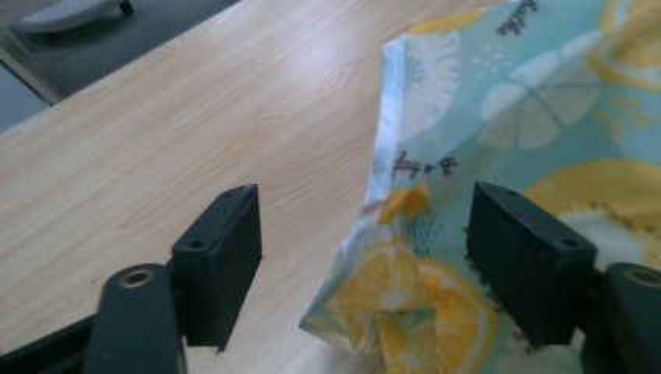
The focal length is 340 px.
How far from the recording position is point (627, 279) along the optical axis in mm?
61

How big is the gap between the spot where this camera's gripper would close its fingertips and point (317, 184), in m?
0.147

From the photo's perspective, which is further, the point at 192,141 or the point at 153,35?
the point at 153,35

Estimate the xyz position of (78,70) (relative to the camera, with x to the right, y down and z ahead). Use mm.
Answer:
(-993, -459, 1321)

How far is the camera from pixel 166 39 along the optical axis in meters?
1.366

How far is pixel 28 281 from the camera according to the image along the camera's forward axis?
9.46 inches

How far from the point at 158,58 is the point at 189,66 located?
0.142 ft

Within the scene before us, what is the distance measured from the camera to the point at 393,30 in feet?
1.138

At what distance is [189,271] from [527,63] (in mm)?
112

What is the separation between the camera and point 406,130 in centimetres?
11.0

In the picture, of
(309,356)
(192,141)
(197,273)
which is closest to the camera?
(197,273)

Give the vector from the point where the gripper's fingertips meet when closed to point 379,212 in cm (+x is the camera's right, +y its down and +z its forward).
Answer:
(0.7, 0.1, 0.1)

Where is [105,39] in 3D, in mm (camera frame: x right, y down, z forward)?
(-944, -618, 1404)

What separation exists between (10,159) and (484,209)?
0.397 meters

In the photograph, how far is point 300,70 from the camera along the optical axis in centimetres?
32.9

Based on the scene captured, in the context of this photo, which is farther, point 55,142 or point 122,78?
point 122,78

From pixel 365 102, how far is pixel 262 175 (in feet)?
0.364

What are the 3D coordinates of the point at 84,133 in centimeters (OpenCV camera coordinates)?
(-23.0, -5.1, 31.4)

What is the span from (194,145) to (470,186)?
25.2 cm

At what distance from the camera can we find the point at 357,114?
11.48 inches

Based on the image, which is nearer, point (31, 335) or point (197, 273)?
point (197, 273)

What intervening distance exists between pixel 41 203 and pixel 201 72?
0.181 m

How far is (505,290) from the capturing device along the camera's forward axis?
82mm

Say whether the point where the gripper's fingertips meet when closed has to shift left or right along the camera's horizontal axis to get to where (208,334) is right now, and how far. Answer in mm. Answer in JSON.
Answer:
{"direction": "left", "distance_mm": 35}

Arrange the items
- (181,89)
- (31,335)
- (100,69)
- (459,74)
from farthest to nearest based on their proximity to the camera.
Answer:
(100,69), (181,89), (31,335), (459,74)

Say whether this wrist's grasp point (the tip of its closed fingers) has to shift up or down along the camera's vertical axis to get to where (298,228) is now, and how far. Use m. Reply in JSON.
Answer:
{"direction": "down", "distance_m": 0.022}

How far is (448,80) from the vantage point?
0.356 feet
